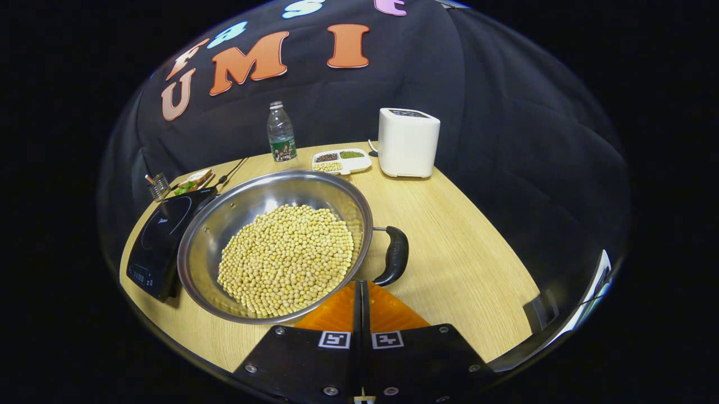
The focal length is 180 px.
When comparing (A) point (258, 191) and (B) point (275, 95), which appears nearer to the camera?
(A) point (258, 191)

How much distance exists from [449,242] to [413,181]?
0.195 metres

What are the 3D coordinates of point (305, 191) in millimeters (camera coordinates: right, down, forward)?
(-96, -29, 302)

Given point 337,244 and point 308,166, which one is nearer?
point 337,244

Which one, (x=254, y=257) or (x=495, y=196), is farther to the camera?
(x=495, y=196)

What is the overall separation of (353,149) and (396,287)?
45.9 cm

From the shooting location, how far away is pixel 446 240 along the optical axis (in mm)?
250

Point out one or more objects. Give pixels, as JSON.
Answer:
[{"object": "induction cooktop", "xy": [163, 235]}, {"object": "black side handle", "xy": [396, 255]}]

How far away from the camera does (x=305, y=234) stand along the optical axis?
253 millimetres

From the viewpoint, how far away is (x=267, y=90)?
0.481 m

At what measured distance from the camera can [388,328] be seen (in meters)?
0.075

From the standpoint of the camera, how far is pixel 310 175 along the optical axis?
11.56 inches

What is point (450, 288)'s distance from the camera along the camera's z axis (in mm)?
182

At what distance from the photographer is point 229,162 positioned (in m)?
0.567

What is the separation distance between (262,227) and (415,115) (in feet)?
1.259

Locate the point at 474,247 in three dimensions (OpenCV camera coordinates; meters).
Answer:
(0.178, 0.073, 0.233)

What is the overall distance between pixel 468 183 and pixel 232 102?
3.687ft

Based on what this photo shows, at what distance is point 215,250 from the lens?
206 mm
